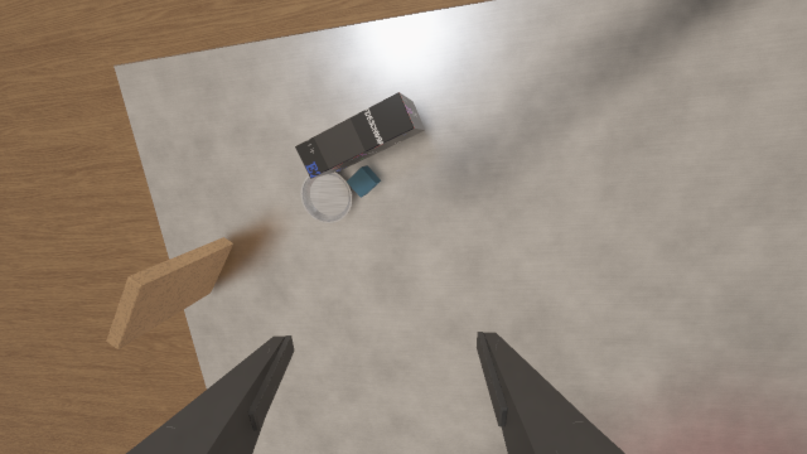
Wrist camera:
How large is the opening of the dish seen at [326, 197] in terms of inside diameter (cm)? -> 5.9
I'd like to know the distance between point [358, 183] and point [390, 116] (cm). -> 9.7
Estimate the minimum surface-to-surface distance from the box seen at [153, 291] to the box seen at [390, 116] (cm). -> 18.2
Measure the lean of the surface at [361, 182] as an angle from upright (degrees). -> 90
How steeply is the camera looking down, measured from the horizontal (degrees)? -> 71
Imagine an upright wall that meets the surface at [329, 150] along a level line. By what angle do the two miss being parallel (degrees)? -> 90
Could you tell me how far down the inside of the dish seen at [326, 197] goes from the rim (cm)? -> 0.9
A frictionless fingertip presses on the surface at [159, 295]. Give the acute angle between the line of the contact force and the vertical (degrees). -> 90
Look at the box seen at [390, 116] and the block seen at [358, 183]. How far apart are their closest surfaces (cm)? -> 0.7
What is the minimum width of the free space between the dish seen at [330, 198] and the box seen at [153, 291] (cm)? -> 12.4
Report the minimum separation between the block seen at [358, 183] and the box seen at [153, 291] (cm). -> 19.0
